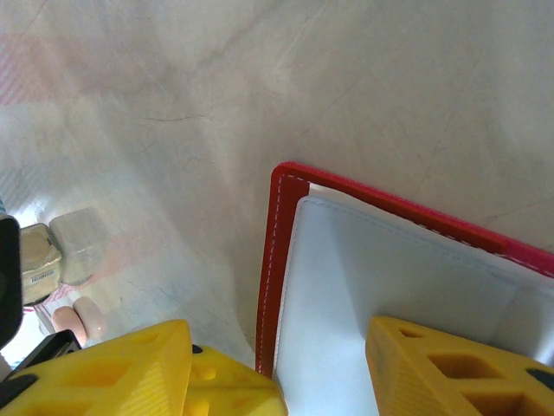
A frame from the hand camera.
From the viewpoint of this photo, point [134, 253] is 8 in away.
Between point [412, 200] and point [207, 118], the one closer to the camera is point [412, 200].
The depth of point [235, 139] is 4 in.
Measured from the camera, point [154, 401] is 3 in away.
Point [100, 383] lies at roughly 3 in from the camera.
